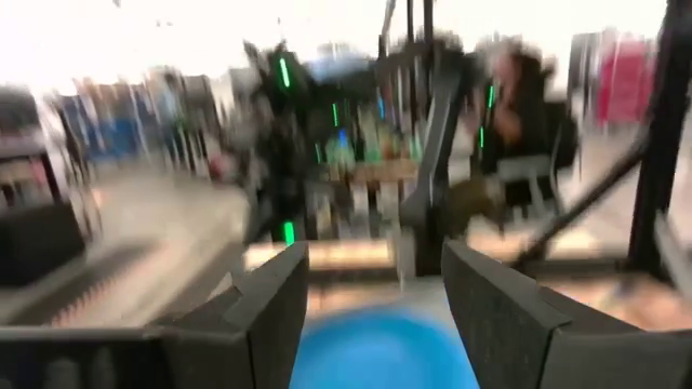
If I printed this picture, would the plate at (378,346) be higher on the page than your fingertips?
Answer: no
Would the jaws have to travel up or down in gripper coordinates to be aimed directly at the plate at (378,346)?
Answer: down
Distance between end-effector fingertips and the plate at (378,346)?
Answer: 43.7 cm
